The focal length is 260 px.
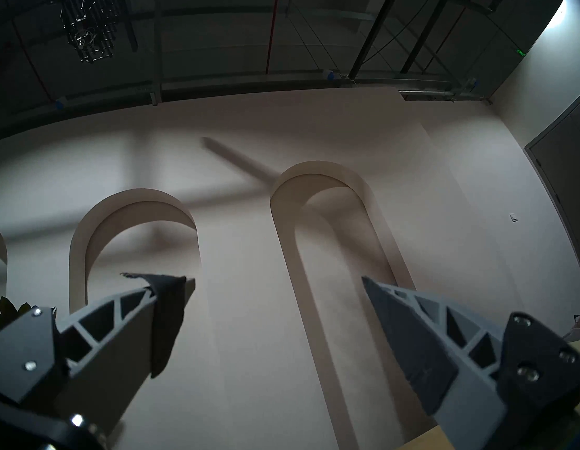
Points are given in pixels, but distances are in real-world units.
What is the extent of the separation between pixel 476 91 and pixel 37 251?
5.058 m

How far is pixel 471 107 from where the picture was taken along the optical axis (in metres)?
3.005

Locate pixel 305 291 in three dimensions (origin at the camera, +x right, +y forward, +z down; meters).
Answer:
(0.103, 1.713, 0.448)

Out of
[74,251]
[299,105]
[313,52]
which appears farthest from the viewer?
[313,52]

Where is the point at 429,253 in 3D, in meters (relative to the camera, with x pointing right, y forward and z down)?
(0.987, 1.768, 0.206)

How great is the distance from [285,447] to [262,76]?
2746 mm

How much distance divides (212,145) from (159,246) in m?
0.818

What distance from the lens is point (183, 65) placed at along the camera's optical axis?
330.8 centimetres

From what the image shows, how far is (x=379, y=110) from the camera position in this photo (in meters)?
2.291

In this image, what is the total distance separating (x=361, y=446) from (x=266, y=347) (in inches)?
35.00

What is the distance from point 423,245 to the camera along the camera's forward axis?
1.786 m

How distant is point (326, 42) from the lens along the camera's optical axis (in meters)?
3.743

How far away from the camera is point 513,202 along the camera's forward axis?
7.945ft

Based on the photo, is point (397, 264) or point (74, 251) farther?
point (397, 264)

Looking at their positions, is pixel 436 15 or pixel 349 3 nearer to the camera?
pixel 436 15

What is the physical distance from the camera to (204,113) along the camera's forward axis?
6.342 ft

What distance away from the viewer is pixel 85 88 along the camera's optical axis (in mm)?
2986

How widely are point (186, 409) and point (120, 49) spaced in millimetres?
3997

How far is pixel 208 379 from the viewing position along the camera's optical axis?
4.606 ft

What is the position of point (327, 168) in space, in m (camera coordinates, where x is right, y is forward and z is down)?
(0.305, 2.013, -0.442)

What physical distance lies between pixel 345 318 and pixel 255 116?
1.664 meters

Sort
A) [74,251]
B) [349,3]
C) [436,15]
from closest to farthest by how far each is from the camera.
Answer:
[74,251]
[436,15]
[349,3]

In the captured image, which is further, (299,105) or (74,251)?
(299,105)
